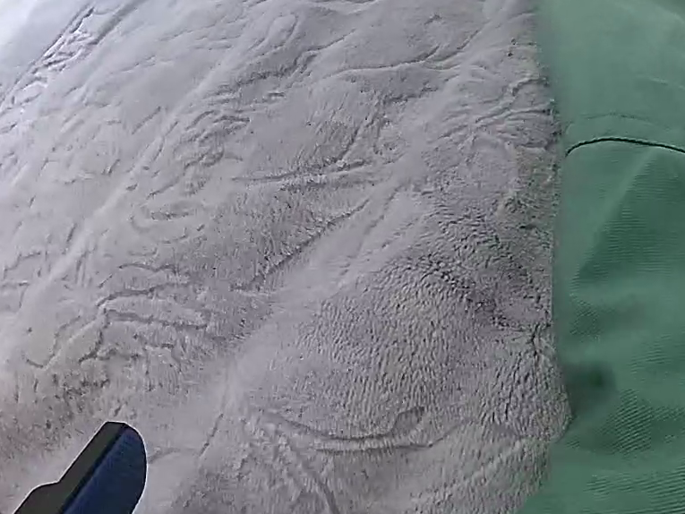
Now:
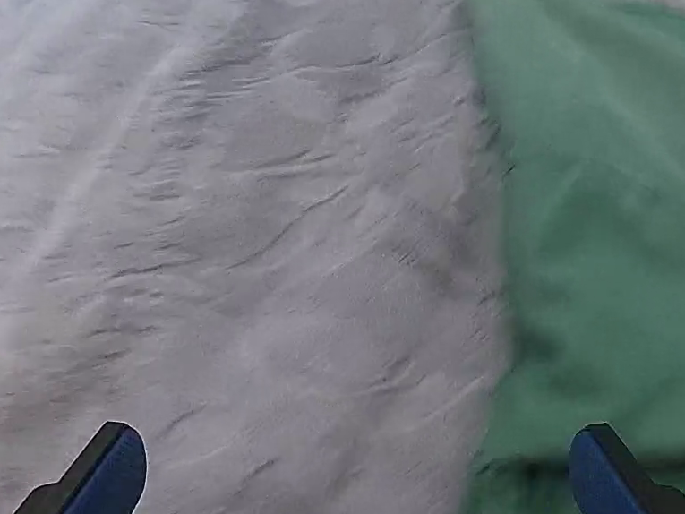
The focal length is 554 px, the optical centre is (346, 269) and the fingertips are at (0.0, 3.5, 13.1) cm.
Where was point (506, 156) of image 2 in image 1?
[567, 136]
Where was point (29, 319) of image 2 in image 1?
[34, 342]
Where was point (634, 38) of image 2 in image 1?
out of view
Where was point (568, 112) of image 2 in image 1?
[650, 85]
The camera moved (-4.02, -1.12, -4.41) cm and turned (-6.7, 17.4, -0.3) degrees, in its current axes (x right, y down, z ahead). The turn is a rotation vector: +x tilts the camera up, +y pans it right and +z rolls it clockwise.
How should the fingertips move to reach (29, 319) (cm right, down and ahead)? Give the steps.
Match in image 1: (34, 342)
Lens distortion: large, but it mostly cancels out here
With the camera's turn undone = (34, 342) rotated by (6.7, -17.4, 0.3) degrees = (-239, 284)
Shift in x = -239 - 29 = -268 px
Pixels from centre = -239 - 346 = -585 px
Depth = (focal length * move right - pixels from centre * move ahead) / shift = (554 * (-4.02) - (-585) * (-4.41)) / (-268) = (-2227.08 - 2579.85) / (-268) = -4806.93 / (-268) = 17.9 cm
Right of the camera ~ -11.6 cm
Down from the camera ~ 1.8 cm
From the fingertips = (right, down, depth) - fingertips = (-11.6, 1.8, 17.9) - (0.0, 3.5, 13.1) = (-11.6, -1.7, 4.8) cm
Between the fingers? no
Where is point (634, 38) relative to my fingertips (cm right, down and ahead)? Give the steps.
Match in image 1: out of view, so can't triangulate
Depth ~ 22.6 cm
Right of the camera ~ 14.0 cm
Down from the camera ~ -11.2 cm
From the fingertips = (right, down, depth) - fingertips = (14.0, -11.2, 22.6) - (0.0, 3.5, 13.1) = (14.0, -14.7, 9.5) cm
Between the fingers? no
